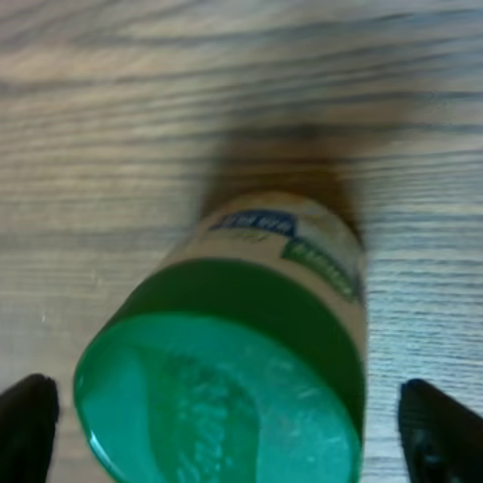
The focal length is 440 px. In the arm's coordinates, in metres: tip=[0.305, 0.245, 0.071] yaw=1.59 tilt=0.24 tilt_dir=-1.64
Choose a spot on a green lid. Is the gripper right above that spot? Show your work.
Green lid: pixel (209, 404)
Where the gripper would land: (236, 399)
Error right in the picture: about -0.001 m
Error up in the picture: about 0.012 m
Picture right, in the arm's axes = (cos(yaw), sin(yaw)) = (cos(1.59), sin(1.59)) = (-0.019, 1.000)
Picture up, in the arm's axes = (-sin(yaw), cos(yaw)) = (-1.000, -0.019)
Move = error right * picture right + error up * picture up = -0.001 * (-0.019, 1.000) + 0.012 * (-1.000, -0.019) = (-0.012, -0.001) m
New position = tip + move = (0.305, 0.245) + (-0.012, -0.001) = (0.293, 0.244) m
Length of the move = sqrt((-0.012)^2 + (-0.001)^2) = 0.012 m
Lined up (within 0.02 m)? 0.012 < 0.02, so yes
